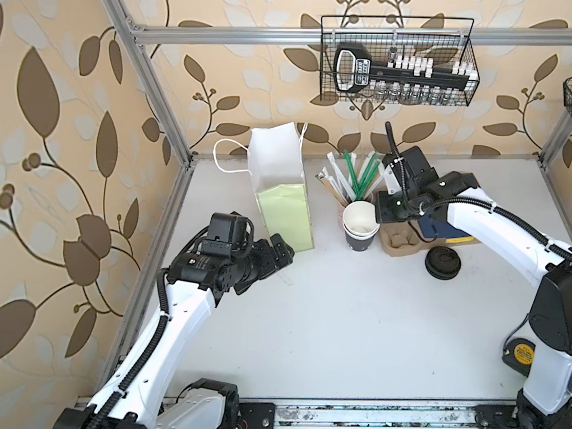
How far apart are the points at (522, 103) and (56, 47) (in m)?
1.139
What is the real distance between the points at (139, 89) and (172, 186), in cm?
32.7
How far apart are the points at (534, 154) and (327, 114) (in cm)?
69.8
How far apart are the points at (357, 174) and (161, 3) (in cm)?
61.9
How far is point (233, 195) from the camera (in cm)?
81.6
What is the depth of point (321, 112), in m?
1.122
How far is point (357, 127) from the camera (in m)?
1.174
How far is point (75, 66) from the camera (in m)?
0.784
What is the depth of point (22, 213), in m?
0.647
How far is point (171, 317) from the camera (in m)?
0.492
